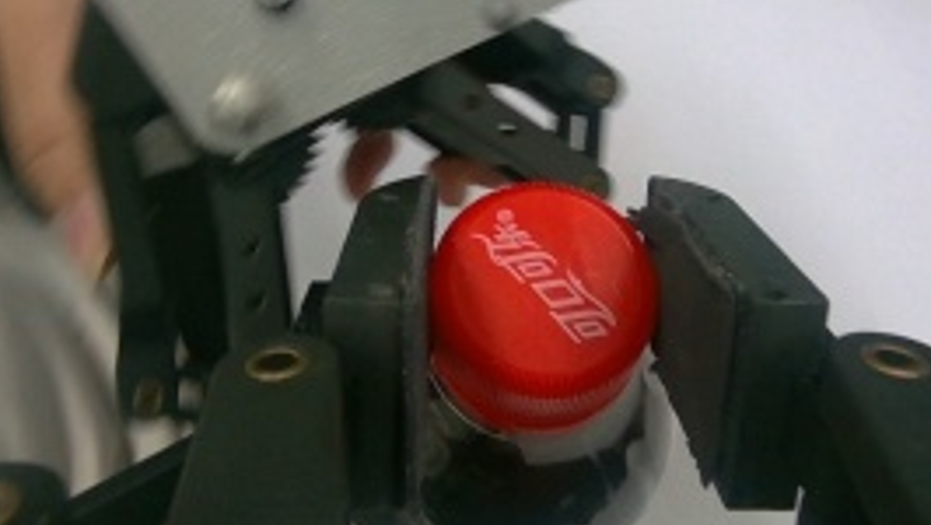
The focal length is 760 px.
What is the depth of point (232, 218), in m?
0.14
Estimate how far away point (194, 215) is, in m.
0.14
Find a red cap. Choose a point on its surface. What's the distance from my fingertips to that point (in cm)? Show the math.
Where the fingertips would meet: pixel (531, 239), depth ≈ 11.2 cm
Red cap: pixel (540, 302), depth ≈ 8.9 cm
Forward = object depth - fingertip depth = 8.9 - 11.2 = -2.3 cm
Right of the fingertips ≈ -0.1 cm
Down from the fingertips ≈ 0.6 cm
Straight-line distance = sqrt(forward^2 + right^2 + down^2) = sqrt((-2.3)^2 + (-0.1)^2 + 0.6^2) = 2.4 cm
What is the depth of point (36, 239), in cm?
36.2
